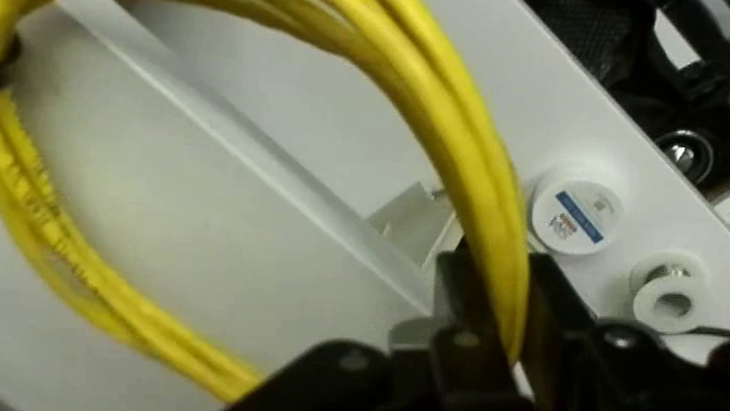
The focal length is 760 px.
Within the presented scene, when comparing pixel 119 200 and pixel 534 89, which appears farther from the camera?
pixel 534 89

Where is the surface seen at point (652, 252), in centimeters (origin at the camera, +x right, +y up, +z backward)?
(20.9, -3.5, -54.9)

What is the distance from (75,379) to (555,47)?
0.36 metres

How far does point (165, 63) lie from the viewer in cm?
19.2

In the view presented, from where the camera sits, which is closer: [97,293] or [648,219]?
[97,293]

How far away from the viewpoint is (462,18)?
19.52 inches

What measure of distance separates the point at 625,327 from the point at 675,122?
2.111ft

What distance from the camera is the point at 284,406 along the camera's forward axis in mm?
107

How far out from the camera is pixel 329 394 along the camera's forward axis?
11.3cm

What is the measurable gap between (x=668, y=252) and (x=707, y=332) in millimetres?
76

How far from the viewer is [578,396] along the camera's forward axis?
13.5cm

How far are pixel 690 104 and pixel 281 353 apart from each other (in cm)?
61.5

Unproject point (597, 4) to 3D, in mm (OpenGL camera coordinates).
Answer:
(197, 168, -656)

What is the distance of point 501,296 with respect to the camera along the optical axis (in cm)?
15.2

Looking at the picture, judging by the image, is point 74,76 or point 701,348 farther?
point 701,348

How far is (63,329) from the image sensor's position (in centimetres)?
26.3

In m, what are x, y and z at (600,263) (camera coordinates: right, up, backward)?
(0.174, -0.043, -0.556)

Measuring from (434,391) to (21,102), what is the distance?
14.4 cm

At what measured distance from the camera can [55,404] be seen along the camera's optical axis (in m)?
0.29

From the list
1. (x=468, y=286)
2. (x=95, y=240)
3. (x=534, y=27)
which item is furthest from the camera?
(x=534, y=27)

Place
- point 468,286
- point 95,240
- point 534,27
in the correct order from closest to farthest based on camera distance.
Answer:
point 468,286 < point 95,240 < point 534,27

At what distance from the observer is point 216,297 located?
0.21 m

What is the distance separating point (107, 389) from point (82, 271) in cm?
9.3
